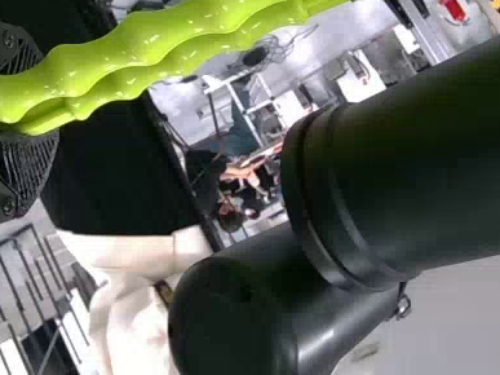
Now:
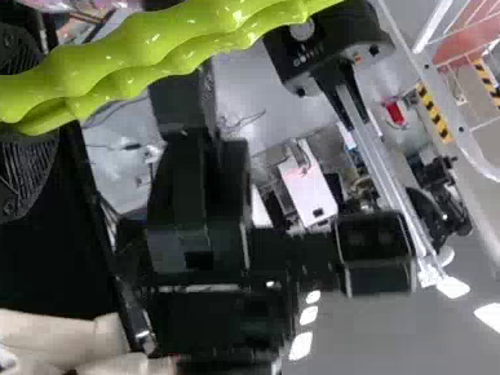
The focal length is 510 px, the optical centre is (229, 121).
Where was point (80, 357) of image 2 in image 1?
[167, 269]
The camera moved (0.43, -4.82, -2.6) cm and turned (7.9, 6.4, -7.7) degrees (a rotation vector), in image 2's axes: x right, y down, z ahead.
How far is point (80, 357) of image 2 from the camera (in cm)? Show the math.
Same point in image 1: (167, 269)
Lens distortion: small
Without the rotation = (167, 269) rotated by (-7.9, -6.4, 7.7) degrees = (78, 339)
Shift in y = 339 - 357 = -18 px
Pixels from centre = 339 - 121 = 218 px
Depth = (focal length * move down - pixels from centre * move ahead) / shift = (510 * (-4.82) - 218 * (-2.6)) / (-18) = (-2458.2 - (-566.8)) / (-18) = -1891.4 / (-18) = 105.1 cm
